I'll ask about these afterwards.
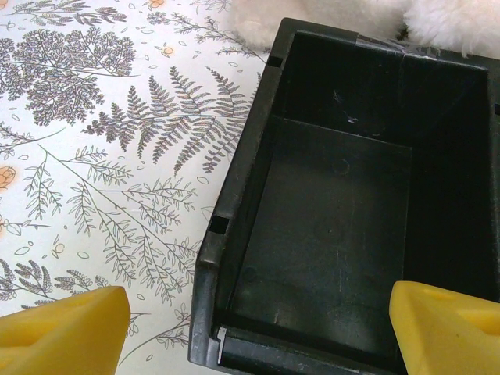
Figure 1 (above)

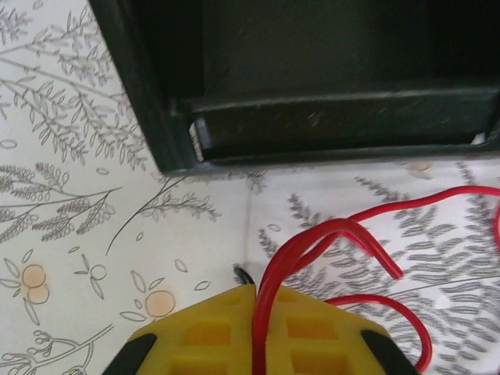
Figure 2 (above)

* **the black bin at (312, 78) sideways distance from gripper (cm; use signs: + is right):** +2.4
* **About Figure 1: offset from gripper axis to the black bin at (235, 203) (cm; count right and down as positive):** [-0.9, -1.1]
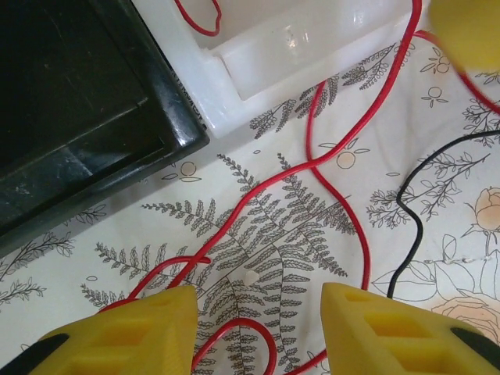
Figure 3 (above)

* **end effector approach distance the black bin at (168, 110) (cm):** 3.5
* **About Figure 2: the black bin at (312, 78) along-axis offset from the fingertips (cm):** 6.8
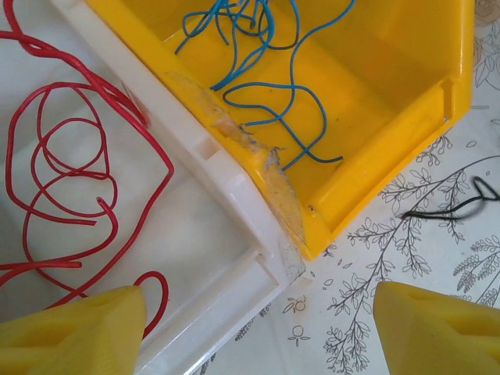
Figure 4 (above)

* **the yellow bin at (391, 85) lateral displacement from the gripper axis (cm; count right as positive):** +7.8
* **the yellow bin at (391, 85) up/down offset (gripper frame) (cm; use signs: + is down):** -4.9
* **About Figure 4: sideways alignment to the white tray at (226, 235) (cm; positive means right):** -1.7
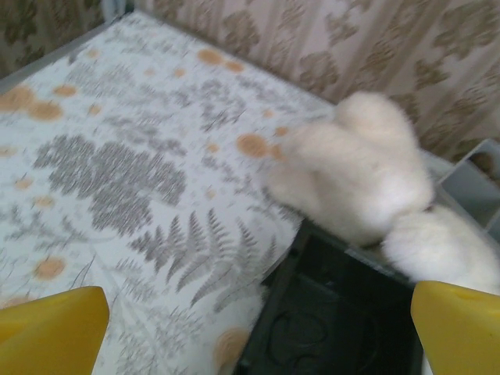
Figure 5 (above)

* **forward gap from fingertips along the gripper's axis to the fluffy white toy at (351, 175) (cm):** 17.3
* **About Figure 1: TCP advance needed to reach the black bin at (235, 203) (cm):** 4.1
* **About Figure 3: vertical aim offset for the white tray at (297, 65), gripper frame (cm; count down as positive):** -6.4
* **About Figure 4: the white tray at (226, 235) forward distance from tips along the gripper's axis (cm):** 7.5
